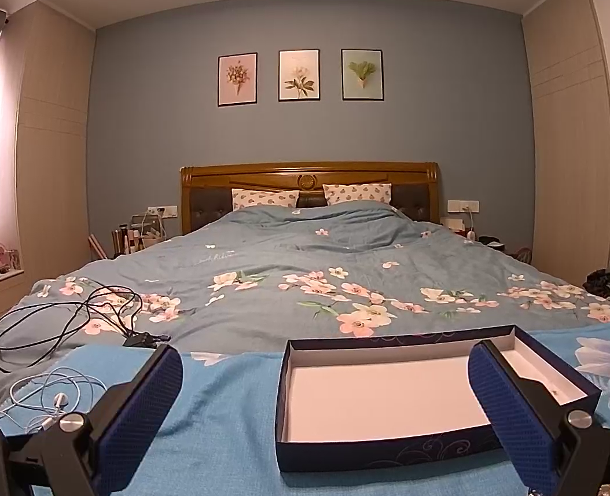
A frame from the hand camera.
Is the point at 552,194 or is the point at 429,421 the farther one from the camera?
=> The point at 552,194.
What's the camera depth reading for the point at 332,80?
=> 7.6 ft.
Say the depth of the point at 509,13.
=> 6.9 ft.
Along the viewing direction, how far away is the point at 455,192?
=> 7.9 ft.
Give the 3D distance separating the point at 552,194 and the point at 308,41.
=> 6.9 ft.
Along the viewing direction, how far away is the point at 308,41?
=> 7.5 ft.
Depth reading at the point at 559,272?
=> 6.8 ft.
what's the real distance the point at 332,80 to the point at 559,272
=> 7.0 ft.
